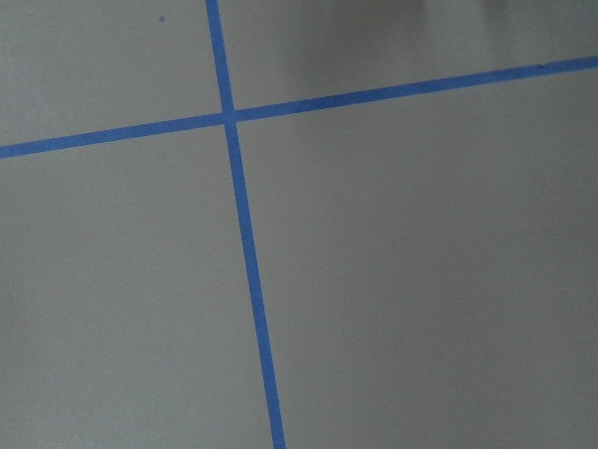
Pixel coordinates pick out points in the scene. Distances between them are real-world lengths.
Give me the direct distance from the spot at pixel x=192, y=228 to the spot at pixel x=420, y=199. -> 0.194m
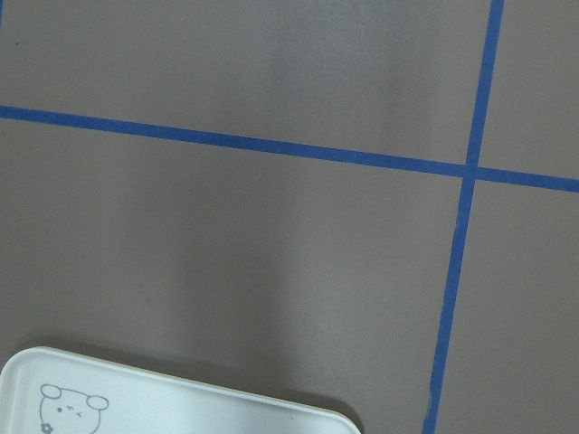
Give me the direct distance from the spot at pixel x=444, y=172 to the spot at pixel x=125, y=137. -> 0.261m
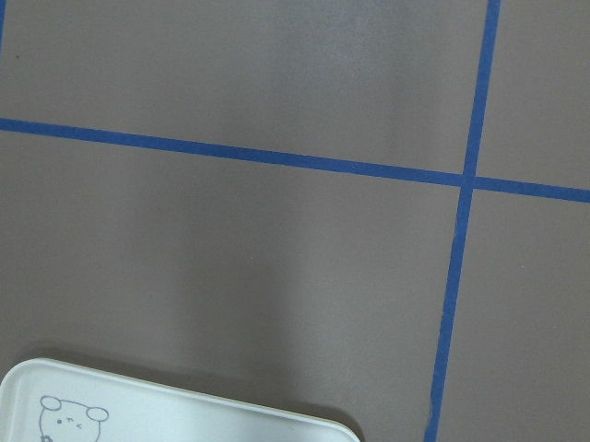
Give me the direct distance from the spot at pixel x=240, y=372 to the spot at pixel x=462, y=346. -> 0.185m
